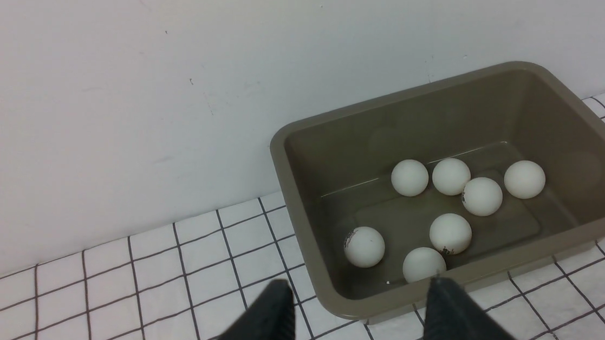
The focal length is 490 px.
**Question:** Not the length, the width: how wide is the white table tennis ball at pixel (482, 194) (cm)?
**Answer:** 3.9

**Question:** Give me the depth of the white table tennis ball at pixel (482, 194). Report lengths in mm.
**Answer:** 488

